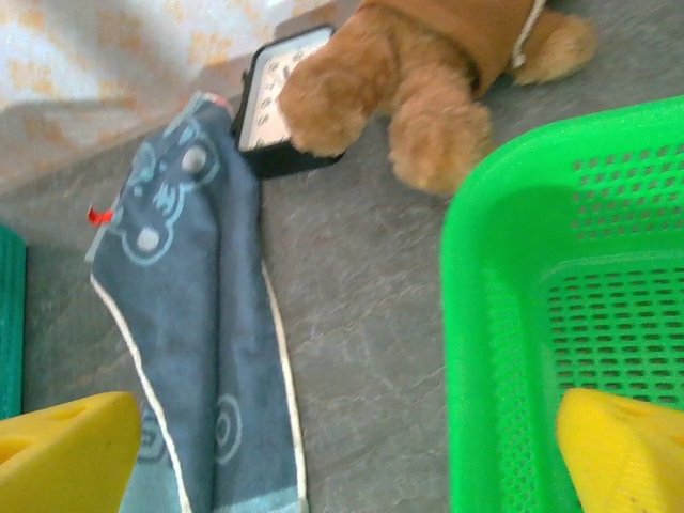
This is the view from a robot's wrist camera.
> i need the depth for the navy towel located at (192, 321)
35.7 cm
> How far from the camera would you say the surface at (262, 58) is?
43.8 cm
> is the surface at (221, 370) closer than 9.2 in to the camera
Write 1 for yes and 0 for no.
0
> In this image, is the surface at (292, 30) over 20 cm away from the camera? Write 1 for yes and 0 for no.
1
